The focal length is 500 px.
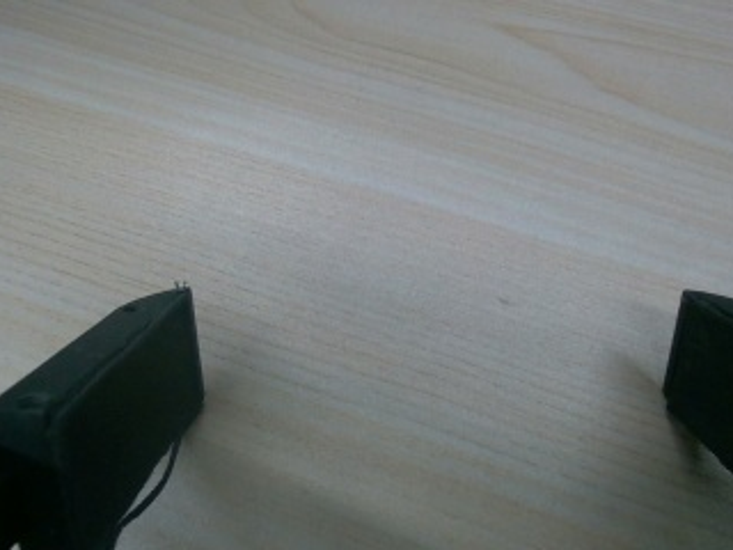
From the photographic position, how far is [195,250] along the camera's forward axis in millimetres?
116

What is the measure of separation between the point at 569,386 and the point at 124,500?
0.261ft

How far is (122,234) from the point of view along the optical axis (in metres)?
0.12

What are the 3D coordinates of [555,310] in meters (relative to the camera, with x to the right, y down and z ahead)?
(0.041, 0.008, 0.106)

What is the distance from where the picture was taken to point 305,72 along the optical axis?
142mm

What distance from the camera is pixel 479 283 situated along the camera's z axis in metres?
0.11

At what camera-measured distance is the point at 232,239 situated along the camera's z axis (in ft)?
0.38

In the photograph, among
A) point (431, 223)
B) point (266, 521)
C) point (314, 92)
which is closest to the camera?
point (266, 521)

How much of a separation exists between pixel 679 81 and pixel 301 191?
111mm

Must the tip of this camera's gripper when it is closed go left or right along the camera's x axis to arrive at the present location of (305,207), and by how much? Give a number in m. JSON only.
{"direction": "left", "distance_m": 0.028}

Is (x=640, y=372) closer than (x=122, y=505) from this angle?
No

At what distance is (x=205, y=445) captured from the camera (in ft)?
0.31

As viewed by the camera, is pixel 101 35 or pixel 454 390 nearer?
pixel 454 390

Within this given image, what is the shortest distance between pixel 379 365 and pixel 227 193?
57 millimetres

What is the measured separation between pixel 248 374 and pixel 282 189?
0.05 meters

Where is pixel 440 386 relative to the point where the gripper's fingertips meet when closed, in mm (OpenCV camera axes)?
(1, 16, -12)

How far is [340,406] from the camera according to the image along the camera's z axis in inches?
3.87

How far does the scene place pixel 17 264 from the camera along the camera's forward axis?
0.377 ft

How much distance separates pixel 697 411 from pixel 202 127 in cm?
12.7

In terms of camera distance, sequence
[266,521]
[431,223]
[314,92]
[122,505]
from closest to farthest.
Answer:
1. [122,505]
2. [266,521]
3. [431,223]
4. [314,92]

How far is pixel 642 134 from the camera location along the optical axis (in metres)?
0.13

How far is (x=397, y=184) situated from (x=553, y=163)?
40 mm

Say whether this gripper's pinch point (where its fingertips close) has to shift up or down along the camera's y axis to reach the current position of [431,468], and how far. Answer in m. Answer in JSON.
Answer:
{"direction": "down", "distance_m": 0.030}

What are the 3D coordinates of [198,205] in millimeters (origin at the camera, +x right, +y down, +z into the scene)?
(-40, -17, 121)

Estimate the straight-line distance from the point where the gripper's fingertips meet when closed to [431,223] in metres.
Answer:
0.02

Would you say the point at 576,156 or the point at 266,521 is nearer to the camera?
the point at 266,521

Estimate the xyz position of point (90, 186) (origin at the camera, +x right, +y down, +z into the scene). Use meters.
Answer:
(-0.068, -0.022, 0.125)
